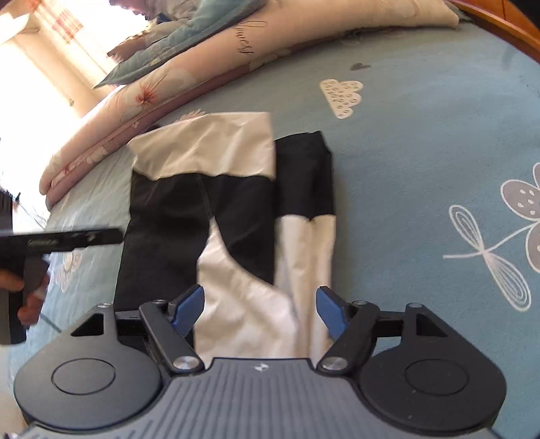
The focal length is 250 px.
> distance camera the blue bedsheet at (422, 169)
About 256 millimetres from the camera.
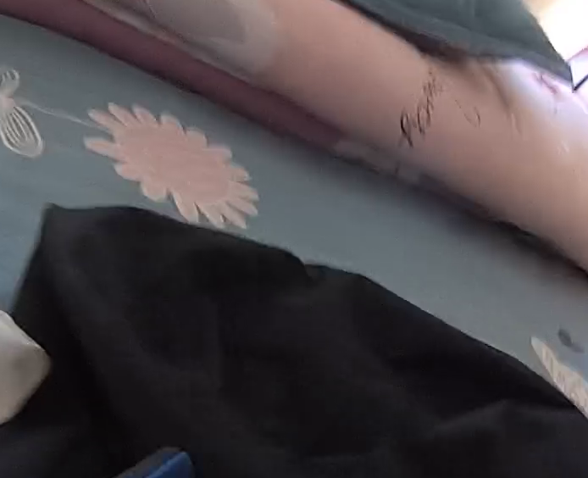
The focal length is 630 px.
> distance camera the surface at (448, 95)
About 634 millimetres from the camera.
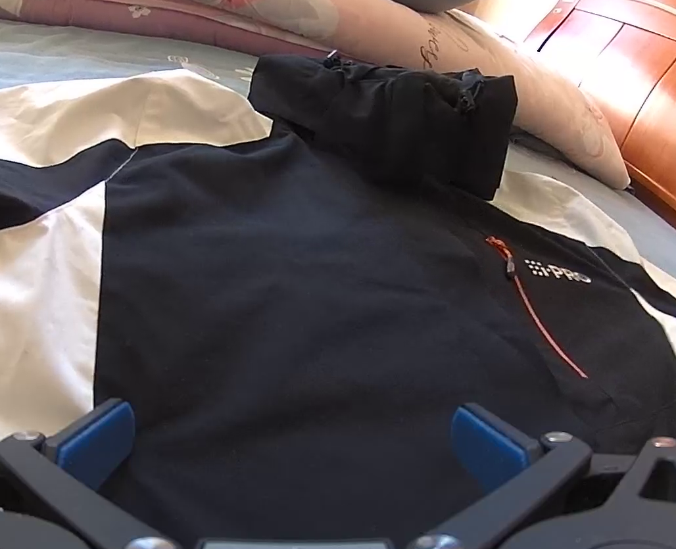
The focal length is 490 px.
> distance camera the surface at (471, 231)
About 362 millimetres from the camera.
